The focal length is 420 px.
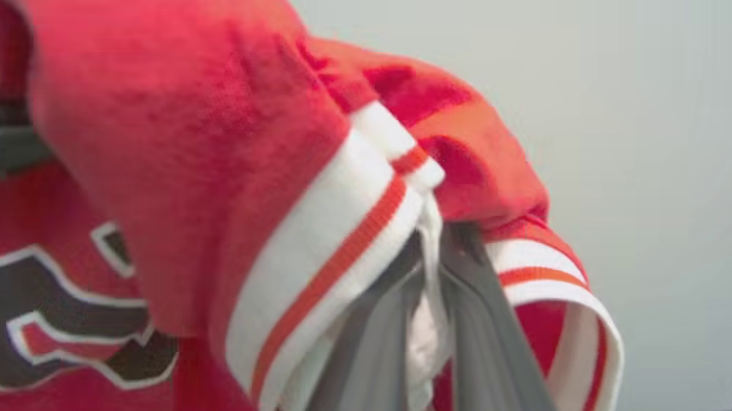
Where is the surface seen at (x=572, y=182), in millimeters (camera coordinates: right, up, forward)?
(278, 30, 535)

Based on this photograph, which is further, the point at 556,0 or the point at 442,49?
the point at 442,49

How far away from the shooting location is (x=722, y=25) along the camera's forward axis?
392 mm

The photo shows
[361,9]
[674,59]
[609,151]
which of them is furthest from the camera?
[361,9]

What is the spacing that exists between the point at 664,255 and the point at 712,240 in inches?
2.31

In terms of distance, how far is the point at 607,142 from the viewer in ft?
1.63

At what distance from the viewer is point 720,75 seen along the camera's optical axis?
41.2 cm

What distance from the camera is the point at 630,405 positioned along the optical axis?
609mm

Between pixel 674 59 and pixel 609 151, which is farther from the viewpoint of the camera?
pixel 609 151

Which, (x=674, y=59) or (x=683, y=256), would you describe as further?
(x=683, y=256)

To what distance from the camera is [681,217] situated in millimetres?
487

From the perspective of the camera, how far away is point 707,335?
0.52 meters

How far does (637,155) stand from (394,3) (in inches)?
14.94

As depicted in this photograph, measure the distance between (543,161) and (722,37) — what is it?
0.802 feet

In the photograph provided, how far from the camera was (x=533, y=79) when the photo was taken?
1.671ft

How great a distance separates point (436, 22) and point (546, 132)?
210mm

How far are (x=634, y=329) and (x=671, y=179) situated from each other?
226mm

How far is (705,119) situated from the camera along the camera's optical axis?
43.6 centimetres

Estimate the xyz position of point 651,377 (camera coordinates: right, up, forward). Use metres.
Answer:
(0.413, -0.252, 0.578)

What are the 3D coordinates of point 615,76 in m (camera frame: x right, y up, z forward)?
(0.302, 0.156, 0.462)

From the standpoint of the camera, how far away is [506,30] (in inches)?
19.70

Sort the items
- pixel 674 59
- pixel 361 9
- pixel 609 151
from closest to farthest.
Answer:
pixel 674 59
pixel 609 151
pixel 361 9

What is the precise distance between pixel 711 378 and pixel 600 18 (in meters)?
0.51
